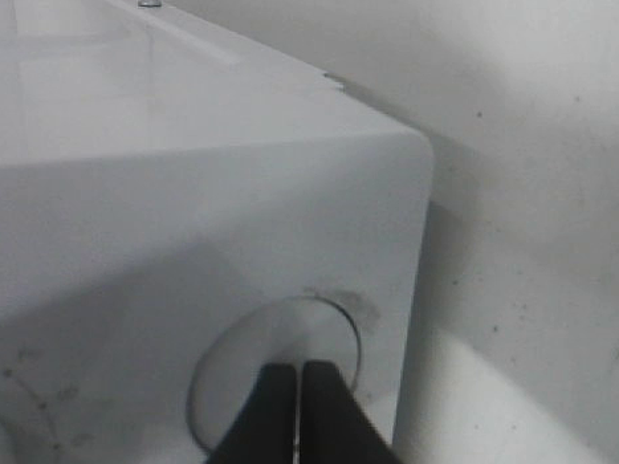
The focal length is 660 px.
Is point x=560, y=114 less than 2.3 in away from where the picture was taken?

no

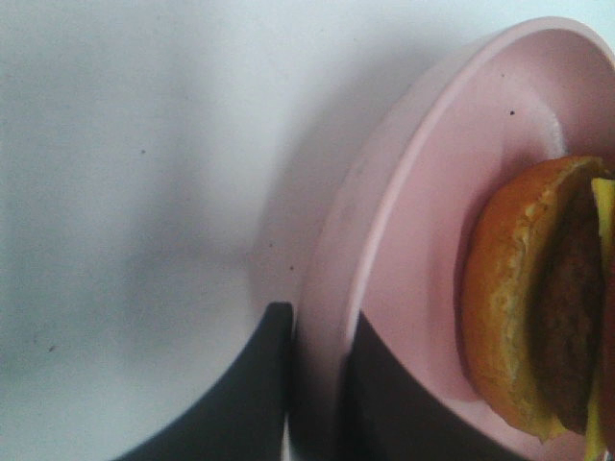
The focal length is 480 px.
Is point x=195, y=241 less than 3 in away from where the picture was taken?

no

